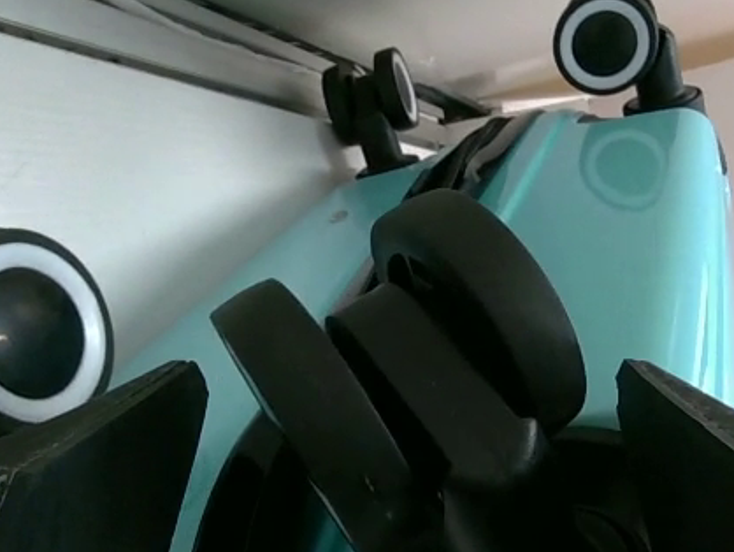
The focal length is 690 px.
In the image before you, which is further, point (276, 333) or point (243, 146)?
point (243, 146)

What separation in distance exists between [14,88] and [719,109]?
63.2 centimetres

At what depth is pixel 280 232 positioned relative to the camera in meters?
0.370

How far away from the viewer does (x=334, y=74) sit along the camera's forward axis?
1.427 ft

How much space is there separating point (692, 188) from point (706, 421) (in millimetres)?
183

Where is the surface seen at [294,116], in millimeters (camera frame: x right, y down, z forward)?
(-42, -94, 418)

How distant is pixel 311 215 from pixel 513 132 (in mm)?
116

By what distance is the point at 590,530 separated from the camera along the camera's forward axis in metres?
0.118

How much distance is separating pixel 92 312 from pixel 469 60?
49.2 centimetres

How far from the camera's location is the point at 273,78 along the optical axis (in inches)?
16.53

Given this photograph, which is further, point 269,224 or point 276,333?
point 269,224

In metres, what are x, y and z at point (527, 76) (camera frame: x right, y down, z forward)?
(0.165, -0.204, 0.697)

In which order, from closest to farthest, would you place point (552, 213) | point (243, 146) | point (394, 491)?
point (394, 491) < point (552, 213) < point (243, 146)

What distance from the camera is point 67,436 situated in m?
0.102

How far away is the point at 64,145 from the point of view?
261mm

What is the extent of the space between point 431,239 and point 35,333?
0.365ft

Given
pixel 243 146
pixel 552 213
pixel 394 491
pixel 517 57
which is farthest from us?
pixel 517 57

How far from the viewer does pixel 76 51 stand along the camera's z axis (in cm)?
28.7

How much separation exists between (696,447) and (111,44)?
28.1 centimetres

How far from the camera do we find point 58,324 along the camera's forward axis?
0.606ft

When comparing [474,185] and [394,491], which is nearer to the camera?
[394,491]

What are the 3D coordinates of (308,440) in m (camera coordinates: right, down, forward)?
(-0.009, 0.025, 0.106)

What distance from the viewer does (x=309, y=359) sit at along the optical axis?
0.112 metres
